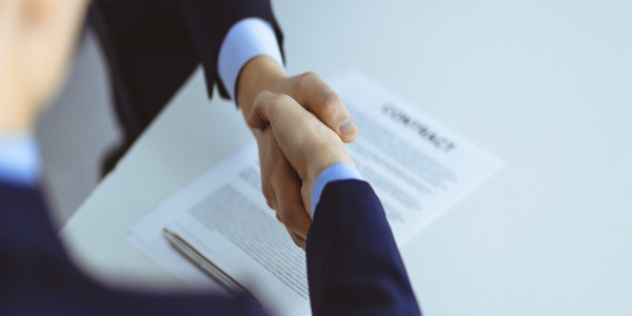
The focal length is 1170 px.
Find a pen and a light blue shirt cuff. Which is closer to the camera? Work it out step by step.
Pen: pixel (205, 264), depth ≈ 112.1 cm
Light blue shirt cuff: pixel (245, 48), depth ≈ 127.3 cm
Compare the depths: 112.1 < 127.3
Closer: pen
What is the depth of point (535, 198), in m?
1.215
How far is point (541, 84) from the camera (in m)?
1.337
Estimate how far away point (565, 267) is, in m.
1.163
